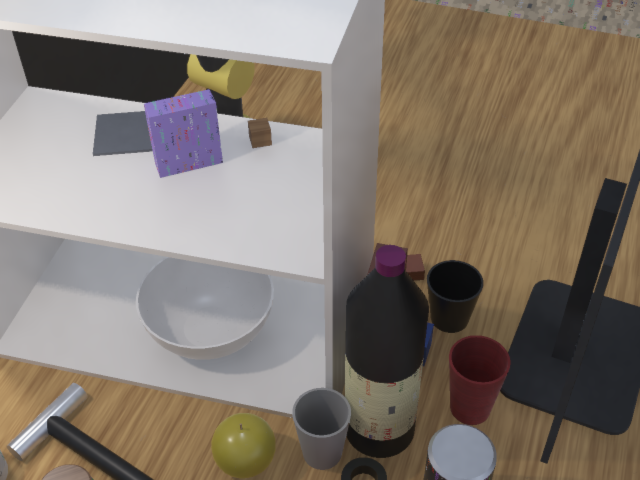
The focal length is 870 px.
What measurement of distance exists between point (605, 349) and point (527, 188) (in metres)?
0.336

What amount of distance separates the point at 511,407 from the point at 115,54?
99.9 centimetres

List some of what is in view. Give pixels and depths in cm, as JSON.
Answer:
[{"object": "box", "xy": [184, 133], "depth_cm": 98.5}, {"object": "cup", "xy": [453, 287], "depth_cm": 121.0}]

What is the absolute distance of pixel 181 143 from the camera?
0.993 meters

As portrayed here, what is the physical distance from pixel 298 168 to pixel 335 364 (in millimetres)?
234

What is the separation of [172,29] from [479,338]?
1.767ft

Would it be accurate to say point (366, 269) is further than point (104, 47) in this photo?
No

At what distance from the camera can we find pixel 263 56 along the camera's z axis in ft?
2.374

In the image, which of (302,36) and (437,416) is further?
(437,416)

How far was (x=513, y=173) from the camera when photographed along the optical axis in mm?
1428

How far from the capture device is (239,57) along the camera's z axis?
28.76 inches

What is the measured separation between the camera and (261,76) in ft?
5.351

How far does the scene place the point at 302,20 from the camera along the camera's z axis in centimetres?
76.0

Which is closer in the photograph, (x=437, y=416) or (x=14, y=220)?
(x=14, y=220)

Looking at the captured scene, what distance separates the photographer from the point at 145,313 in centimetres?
115.3

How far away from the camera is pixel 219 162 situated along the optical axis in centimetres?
103.1

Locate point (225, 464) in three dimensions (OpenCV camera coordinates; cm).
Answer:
(-10.9, 25.9, 100.6)

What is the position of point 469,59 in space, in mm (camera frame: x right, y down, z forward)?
(285, -344, 1662)
